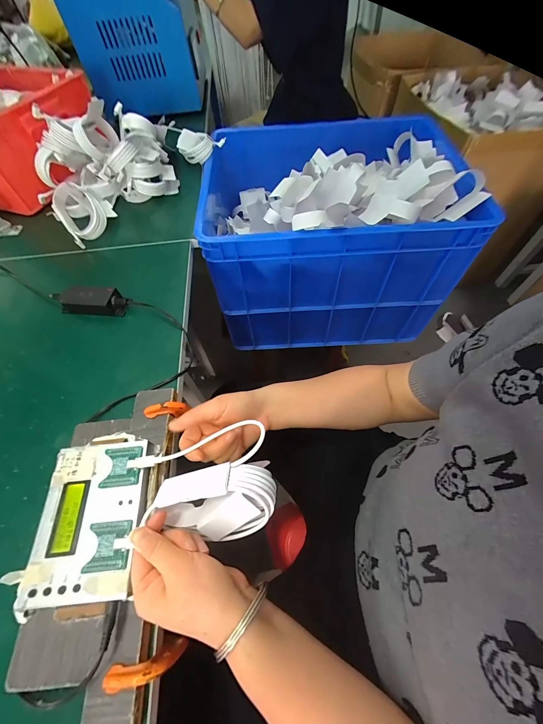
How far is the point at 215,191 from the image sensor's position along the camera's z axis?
30.47 inches

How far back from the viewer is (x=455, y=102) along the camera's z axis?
0.996m

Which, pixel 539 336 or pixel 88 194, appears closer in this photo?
pixel 539 336

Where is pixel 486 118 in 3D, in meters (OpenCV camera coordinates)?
(0.658, -0.746, 0.854)

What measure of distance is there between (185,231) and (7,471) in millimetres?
588

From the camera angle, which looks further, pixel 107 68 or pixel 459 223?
pixel 107 68

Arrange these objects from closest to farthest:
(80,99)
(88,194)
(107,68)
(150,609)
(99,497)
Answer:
(150,609)
(99,497)
(88,194)
(80,99)
(107,68)

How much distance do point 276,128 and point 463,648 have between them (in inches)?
38.17

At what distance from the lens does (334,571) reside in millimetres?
448

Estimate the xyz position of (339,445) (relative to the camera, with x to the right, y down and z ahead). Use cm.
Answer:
(12.8, 15.8, 53.0)

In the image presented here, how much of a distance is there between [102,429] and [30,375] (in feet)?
0.568

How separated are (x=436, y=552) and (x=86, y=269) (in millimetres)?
791

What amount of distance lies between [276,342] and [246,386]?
0.517 metres

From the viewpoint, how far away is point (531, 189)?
35.54 inches

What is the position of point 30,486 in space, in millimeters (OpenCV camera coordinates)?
(-293, 152, 340)

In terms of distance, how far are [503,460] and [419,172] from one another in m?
0.559

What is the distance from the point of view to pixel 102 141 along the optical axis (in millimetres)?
642

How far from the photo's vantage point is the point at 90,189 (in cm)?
57.1

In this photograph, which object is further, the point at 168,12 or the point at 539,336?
the point at 168,12

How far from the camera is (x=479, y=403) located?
0.773ft

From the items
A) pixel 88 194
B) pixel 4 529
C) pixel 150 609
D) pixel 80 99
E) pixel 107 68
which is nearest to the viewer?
pixel 150 609

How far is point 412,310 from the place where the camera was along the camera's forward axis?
2.321ft

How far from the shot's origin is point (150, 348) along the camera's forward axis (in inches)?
16.82
